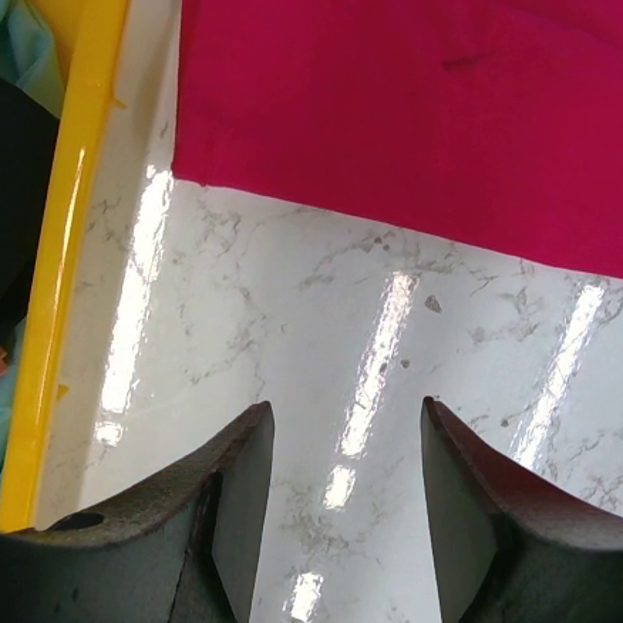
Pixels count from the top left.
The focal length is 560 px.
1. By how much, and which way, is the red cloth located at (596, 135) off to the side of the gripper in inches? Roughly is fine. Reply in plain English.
Compared with the fingertips, the red cloth located at (596, 135) sits off to the side by 5 inches right.
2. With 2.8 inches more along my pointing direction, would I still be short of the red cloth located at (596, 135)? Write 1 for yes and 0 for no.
1
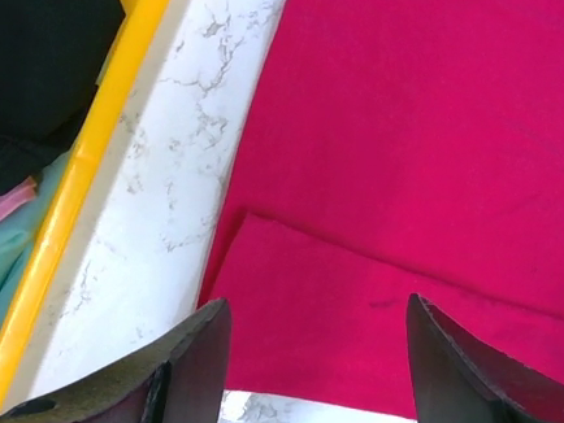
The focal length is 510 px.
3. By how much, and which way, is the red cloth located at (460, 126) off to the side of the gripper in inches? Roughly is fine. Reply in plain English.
Compared with the fingertips, the red cloth located at (460, 126) sits off to the side by 4 inches right.
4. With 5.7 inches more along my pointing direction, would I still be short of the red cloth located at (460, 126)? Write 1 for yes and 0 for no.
1
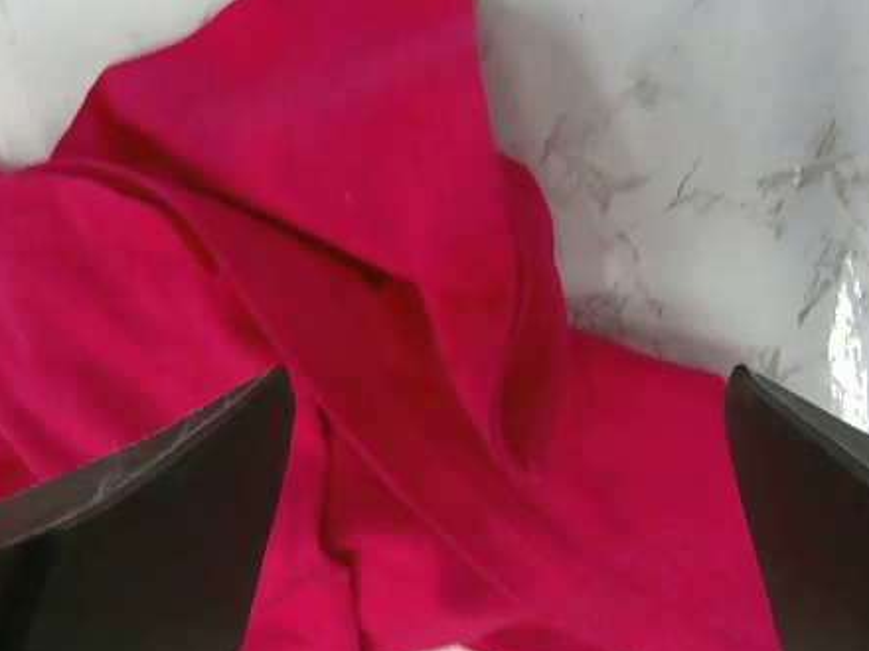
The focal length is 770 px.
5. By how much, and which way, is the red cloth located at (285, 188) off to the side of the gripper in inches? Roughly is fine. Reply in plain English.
Compared with the fingertips, the red cloth located at (285, 188) sits off to the side by 2 inches left.
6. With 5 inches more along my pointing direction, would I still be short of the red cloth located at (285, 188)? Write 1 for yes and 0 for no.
0
